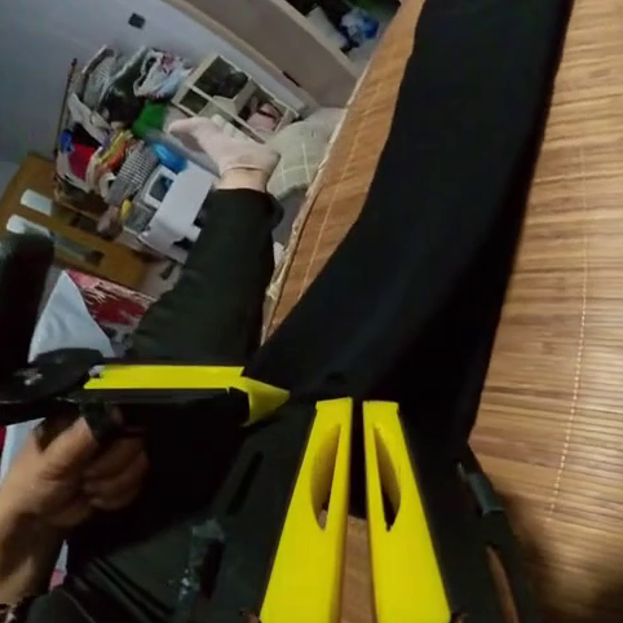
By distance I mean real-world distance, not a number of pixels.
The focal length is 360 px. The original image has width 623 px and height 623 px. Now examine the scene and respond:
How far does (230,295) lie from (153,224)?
2452 mm

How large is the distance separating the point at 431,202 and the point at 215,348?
303 millimetres

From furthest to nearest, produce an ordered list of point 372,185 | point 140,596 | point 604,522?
point 372,185
point 140,596
point 604,522

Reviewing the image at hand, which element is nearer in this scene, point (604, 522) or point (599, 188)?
point (604, 522)

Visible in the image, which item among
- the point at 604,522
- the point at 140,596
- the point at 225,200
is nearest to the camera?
the point at 604,522

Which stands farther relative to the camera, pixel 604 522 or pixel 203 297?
pixel 203 297

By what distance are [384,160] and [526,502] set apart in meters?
0.382

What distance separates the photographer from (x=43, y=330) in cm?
110.3

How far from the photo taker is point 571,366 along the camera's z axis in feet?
0.671

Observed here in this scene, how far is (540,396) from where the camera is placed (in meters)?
0.211

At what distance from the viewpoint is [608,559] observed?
12.9cm

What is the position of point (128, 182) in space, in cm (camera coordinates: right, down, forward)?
(-132.5, -99.5, 250.0)

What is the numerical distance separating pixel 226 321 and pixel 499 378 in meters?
0.361

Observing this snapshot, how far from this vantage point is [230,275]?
57.0 centimetres

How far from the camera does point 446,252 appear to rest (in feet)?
0.958

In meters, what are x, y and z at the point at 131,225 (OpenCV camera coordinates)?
(-1.422, -0.741, 2.767)

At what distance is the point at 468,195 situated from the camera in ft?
1.008

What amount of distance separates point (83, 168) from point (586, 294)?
377.8 centimetres

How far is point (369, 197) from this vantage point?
1.317 feet

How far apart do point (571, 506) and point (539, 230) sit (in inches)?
8.62

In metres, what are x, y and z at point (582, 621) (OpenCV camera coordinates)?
(0.161, 0.173, 0.118)

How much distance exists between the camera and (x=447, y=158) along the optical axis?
0.346 metres

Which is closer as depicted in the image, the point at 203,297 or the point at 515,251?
the point at 515,251
